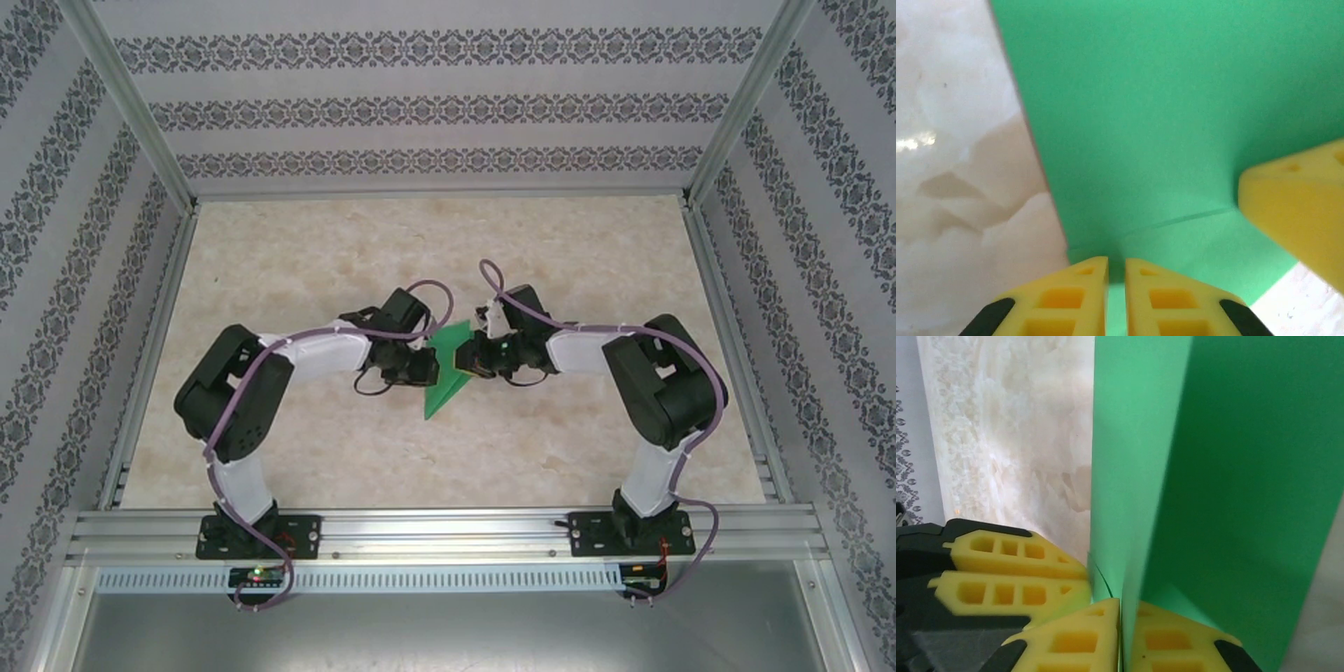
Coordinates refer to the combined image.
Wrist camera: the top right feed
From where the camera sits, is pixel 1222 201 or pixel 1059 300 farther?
pixel 1222 201

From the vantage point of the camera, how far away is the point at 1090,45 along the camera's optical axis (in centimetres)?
7.7

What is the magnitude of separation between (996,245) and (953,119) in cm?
3.9

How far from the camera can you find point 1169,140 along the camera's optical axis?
3.77 inches

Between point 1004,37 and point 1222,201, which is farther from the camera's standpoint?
point 1222,201

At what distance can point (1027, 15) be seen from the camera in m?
0.073

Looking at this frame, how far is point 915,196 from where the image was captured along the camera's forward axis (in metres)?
0.073

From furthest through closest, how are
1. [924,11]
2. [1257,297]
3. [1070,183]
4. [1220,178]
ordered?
[1257,297]
[1220,178]
[1070,183]
[924,11]

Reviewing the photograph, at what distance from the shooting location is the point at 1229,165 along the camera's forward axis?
0.111 m

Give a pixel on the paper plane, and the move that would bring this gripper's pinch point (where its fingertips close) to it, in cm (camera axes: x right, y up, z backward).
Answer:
(1162, 112), offset (1.5, 5.4, 0.2)

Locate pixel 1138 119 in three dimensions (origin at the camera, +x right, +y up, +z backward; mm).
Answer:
(7, 16, -88)

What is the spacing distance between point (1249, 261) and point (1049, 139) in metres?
0.107

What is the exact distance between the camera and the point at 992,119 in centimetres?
7.7

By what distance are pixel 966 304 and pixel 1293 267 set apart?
0.157 metres

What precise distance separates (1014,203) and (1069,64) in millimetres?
45

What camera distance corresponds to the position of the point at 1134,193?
0.310 ft

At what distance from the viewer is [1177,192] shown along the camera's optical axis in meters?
0.102

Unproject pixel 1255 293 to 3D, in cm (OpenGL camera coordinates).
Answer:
(7.2, -6.4, -14.1)
